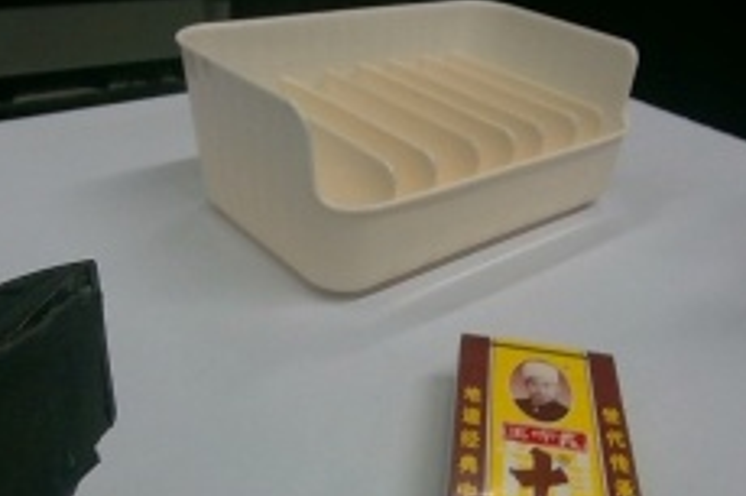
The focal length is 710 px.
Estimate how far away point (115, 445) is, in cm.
24.1
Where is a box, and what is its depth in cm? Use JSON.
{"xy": [410, 128], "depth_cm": 36.4}
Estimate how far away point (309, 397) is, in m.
0.270
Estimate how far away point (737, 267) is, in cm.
38.4
